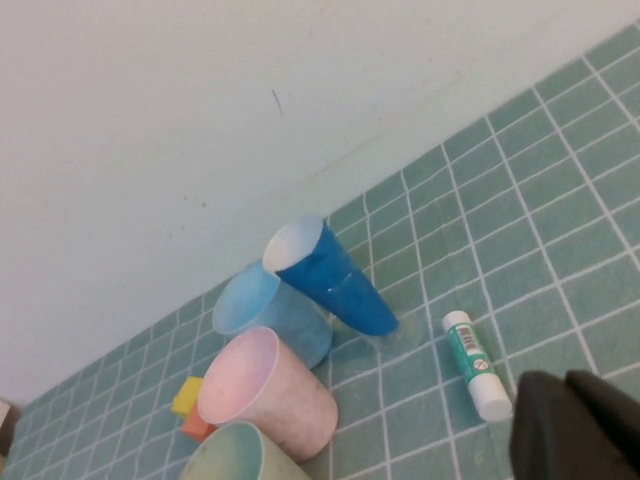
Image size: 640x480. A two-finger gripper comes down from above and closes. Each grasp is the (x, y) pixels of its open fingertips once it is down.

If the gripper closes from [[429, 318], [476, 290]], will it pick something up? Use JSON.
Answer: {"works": false, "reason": "misses"}

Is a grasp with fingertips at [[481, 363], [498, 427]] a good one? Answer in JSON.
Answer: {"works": false, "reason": "finger_hits_object"}

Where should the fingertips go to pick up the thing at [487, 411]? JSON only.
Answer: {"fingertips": [[452, 380], [505, 351]]}

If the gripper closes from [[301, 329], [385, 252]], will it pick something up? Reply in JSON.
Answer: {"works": false, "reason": "slips"}

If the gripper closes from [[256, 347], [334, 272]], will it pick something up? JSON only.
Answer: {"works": false, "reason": "finger_hits_object"}

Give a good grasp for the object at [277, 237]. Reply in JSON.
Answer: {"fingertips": [[282, 306], [355, 230]]}

